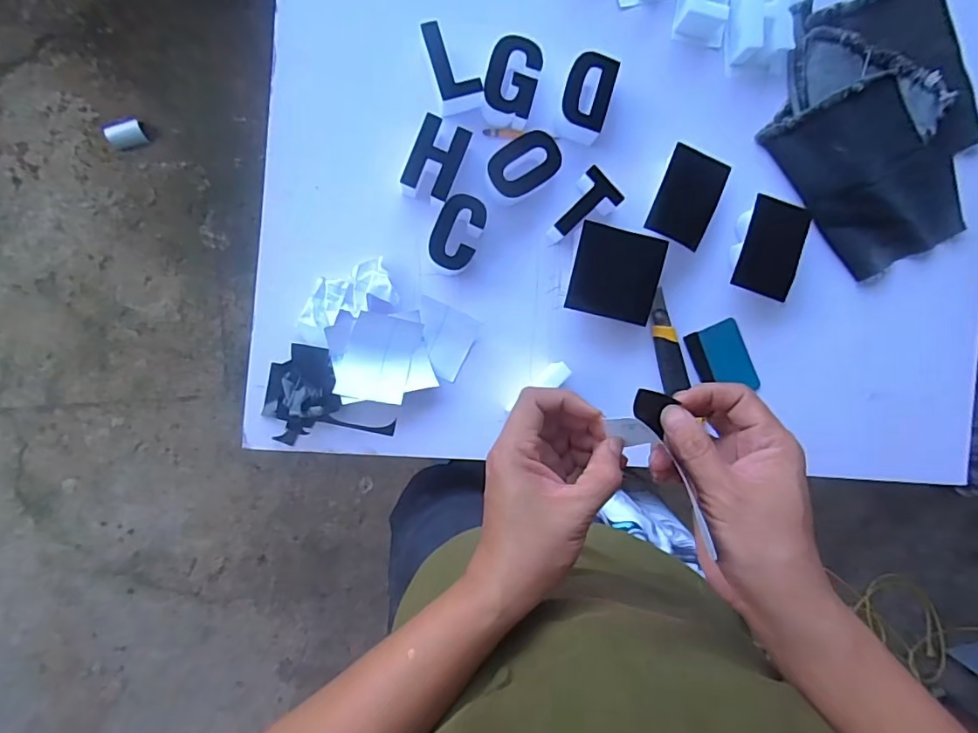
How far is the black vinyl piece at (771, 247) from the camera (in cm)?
61.6
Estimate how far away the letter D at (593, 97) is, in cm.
60.3
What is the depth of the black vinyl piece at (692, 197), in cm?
60.8
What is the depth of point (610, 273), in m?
0.60
